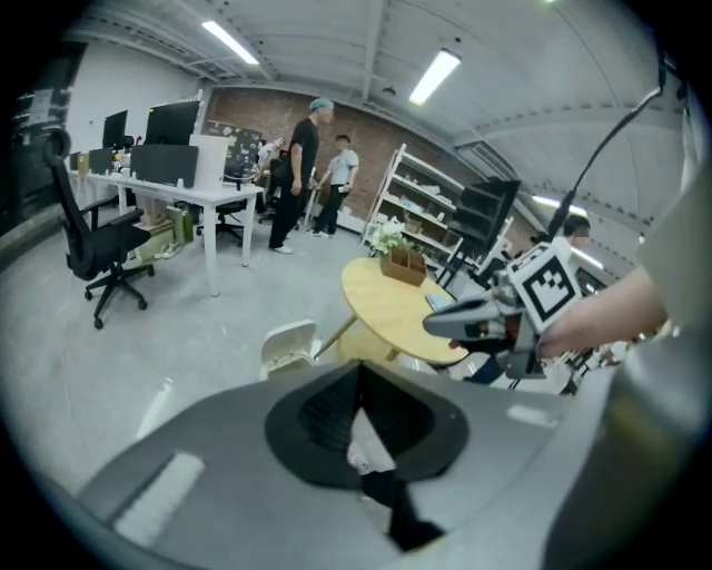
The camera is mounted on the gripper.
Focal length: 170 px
Q1. Depth estimate for the bin at (287, 344), please.
(A) 77.1 cm
(B) 50.5 cm
A1. B

Q2. Which is closest to the camera between the spot at pixel (264, 374) and the spot at pixel (368, 249)?
(A) the spot at pixel (264, 374)
(B) the spot at pixel (368, 249)
A2. A

Q3. Estimate how far from the lens the spot at pixel (392, 386) is.
(A) 12.3 cm
(B) 3.0 cm
(C) 7.7 cm
(D) 4.8 cm
A3. C

Q4. What's the distance between the spot at pixel (292, 148) and the bin at (287, 344)?
(A) 86.4 cm
(B) 622.6 cm
(C) 322.3 cm
(D) 166.9 cm
A4. D

